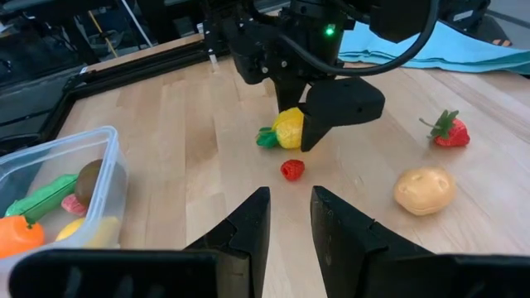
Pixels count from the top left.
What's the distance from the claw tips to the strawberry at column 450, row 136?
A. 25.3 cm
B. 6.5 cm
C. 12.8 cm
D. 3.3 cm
A.

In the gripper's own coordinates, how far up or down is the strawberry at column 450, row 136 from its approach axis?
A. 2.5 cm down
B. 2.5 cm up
A.

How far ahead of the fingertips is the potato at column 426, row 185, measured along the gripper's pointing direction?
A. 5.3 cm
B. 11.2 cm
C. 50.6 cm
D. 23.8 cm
B.

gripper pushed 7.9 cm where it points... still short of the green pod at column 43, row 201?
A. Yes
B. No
A.

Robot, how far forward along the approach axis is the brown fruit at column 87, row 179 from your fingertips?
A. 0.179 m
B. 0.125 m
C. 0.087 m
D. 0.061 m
A.

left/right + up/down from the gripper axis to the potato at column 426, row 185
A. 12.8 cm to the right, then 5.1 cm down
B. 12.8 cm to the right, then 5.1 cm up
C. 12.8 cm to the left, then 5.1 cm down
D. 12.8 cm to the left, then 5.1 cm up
A.

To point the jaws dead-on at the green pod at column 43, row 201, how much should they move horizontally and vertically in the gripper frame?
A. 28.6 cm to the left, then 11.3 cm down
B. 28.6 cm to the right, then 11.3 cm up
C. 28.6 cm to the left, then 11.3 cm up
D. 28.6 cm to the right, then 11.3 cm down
A.

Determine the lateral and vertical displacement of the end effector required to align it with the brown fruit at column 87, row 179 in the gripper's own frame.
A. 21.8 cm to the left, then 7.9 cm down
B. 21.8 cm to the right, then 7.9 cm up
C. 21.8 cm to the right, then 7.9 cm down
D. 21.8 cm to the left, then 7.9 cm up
A.

